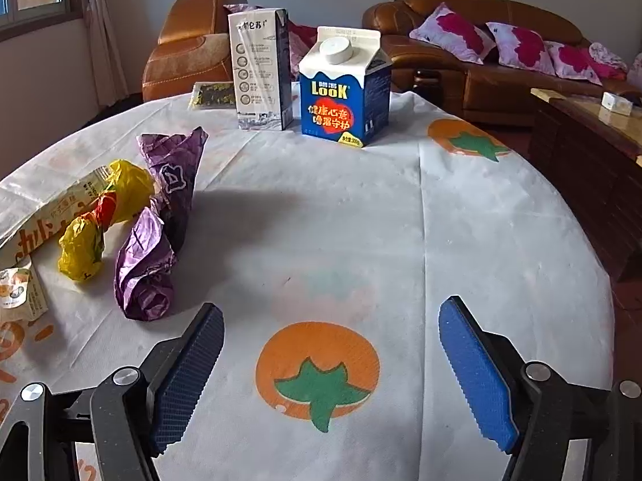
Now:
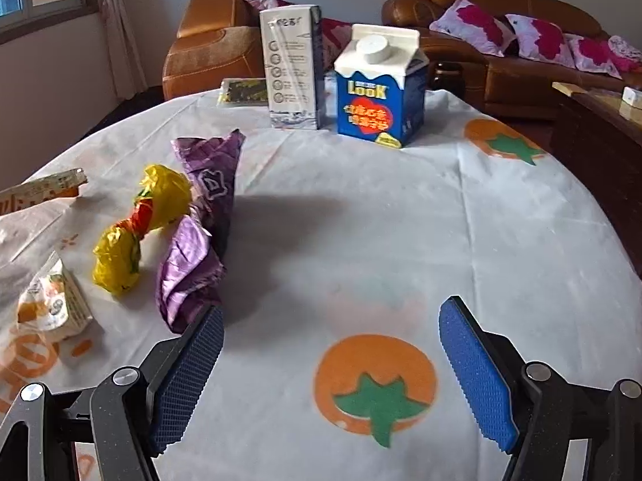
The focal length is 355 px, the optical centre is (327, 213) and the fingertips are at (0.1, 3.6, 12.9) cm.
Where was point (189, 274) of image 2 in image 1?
[143, 260]
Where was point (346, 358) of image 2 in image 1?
[290, 344]
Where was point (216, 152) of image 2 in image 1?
[177, 148]
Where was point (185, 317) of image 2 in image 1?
[138, 303]
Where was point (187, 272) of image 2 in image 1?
[141, 259]
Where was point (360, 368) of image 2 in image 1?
[303, 354]
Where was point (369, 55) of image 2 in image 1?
[331, 55]
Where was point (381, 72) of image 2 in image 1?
[343, 72]
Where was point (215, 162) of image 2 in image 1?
[176, 157]
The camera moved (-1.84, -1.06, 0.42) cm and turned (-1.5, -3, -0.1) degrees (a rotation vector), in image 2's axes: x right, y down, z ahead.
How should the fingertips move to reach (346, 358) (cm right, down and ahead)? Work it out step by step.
Same point in image 1: (290, 344)
Lens distortion: too large to triangulate
Estimated depth ≈ 15.5 cm
Right of the camera ≈ 0.9 cm
Down from the camera ≈ 6.7 cm
Offset = (right, down, depth) − fingertips = (0.9, 6.7, 15.5) − (0.1, 3.6, 12.9) = (0.8, 3.1, 2.6) cm
Between the fingers? no
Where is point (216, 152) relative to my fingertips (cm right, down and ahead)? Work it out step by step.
Same point in image 1: (177, 148)
Lens distortion: too large to triangulate
Estimated depth ≈ 22.7 cm
Right of the camera ≈ -7.5 cm
Down from the camera ≈ -4.1 cm
Offset = (right, down, depth) − fingertips = (-7.5, -4.1, 22.7) − (0.1, 3.6, 12.9) = (-7.6, -7.7, 9.8) cm
Between the fingers? no
